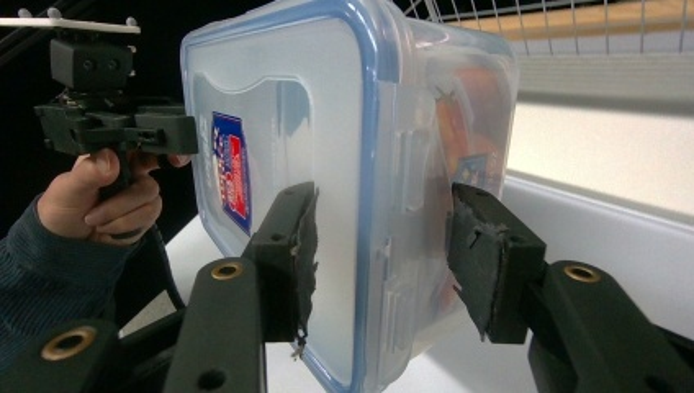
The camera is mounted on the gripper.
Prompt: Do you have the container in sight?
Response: yes

